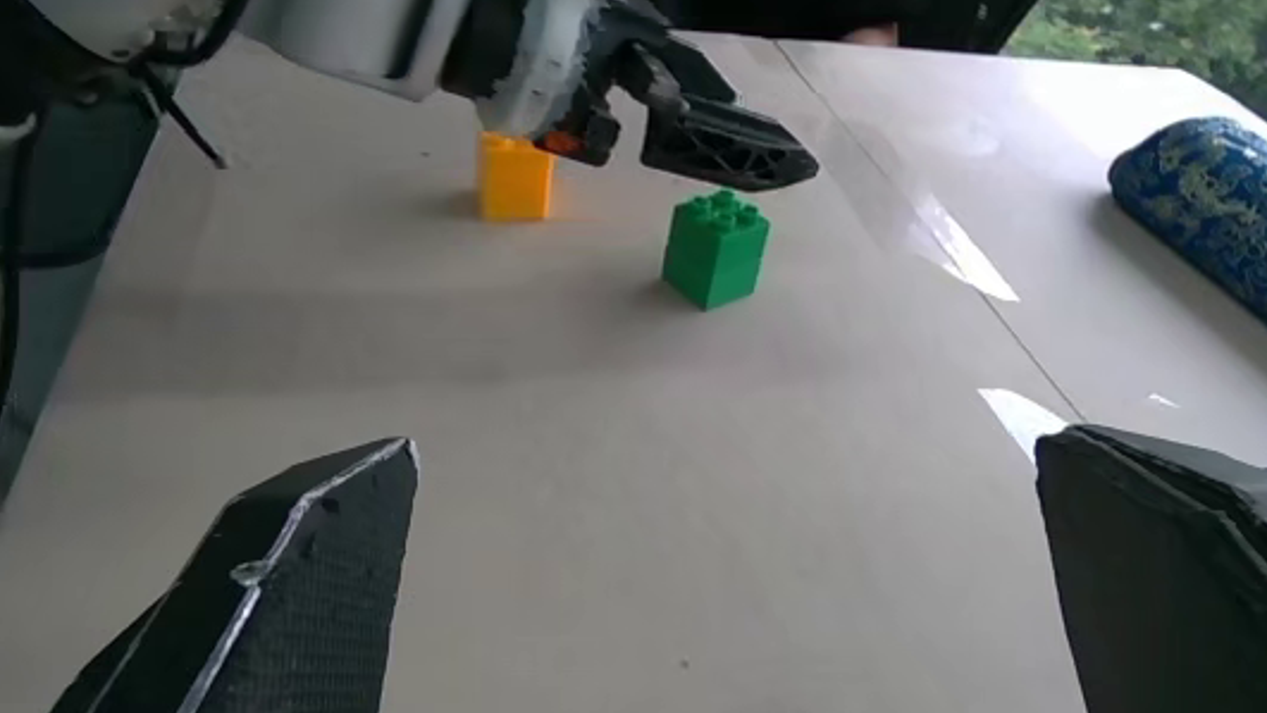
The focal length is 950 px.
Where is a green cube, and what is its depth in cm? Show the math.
Location: (717, 249)
Opposite edges: (669, 238), (762, 260)
Span in the image = √((762 - 669)² + (260 - 238)²) = 96 px
Physical span ≈ 4.2 cm
Distance from the camera = focal length × physical span / span in the image = 950 × 4.2 / 96 = 41.6 cm
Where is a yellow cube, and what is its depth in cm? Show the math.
Location: (516, 175)
Opposite edges: (478, 177), (552, 177)
Span in the image = 552 - 478 = 74 px
Physical span ≈ 3.4 cm
Distance from the camera = focal length × physical span / span in the image = 950 × 3.4 / 74 = 43.6 cm
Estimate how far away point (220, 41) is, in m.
0.274
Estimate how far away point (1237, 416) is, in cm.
40.2
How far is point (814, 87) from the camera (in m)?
0.646
